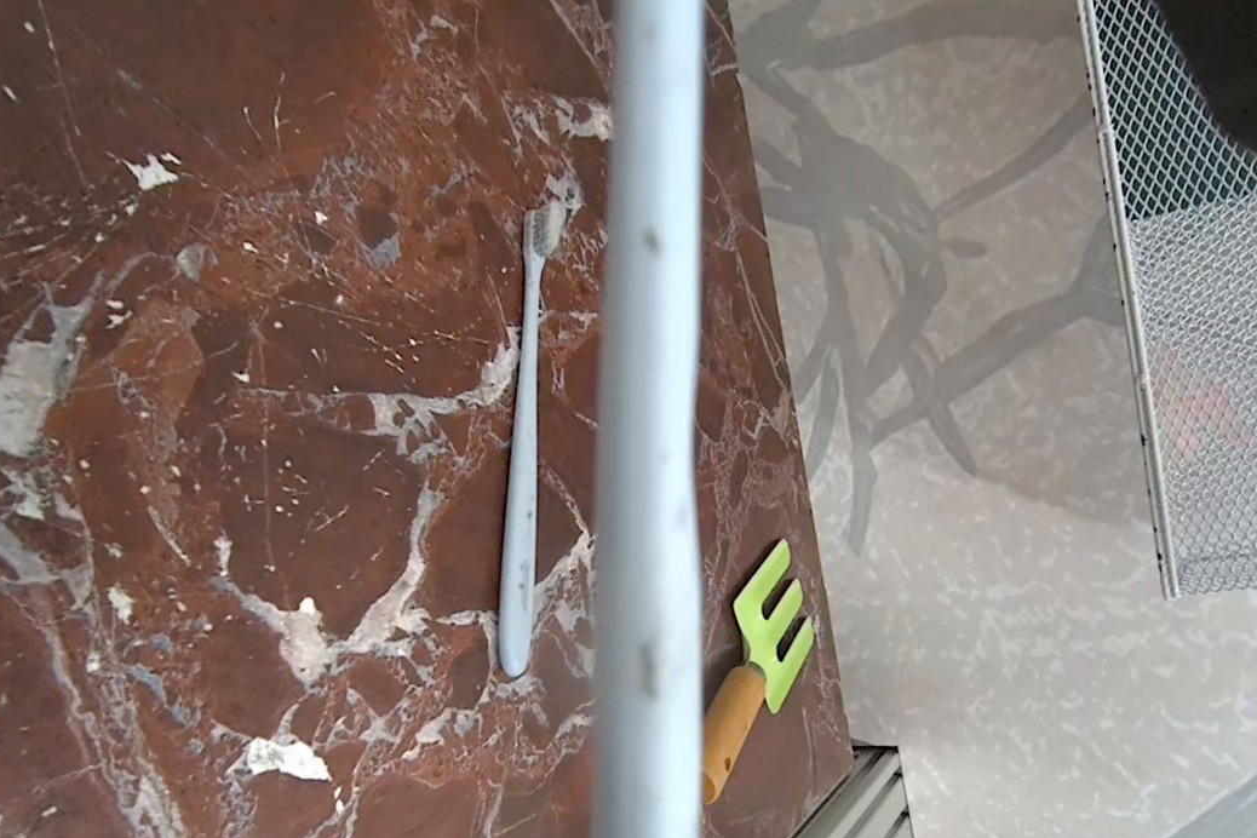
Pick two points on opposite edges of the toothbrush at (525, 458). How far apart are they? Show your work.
True size ~ 18.3 cm
Edges: (508, 674), (547, 205)
Size in pixels = sqrt((547 - 508)**2 + (674 - 205)**2) = 471 px
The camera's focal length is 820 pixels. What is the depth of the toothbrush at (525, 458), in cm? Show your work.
Depth = focal length * true size / size in pixels = 820 * 18.3 / 471 = 31.9 cm
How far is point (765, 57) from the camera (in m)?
0.617
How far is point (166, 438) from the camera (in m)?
0.220
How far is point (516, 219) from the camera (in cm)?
34.8
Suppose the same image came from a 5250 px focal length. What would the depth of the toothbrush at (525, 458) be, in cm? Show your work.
Depth = focal length * true size / size in pixels = 5250 * 18.3 / 471 = 204.0 cm
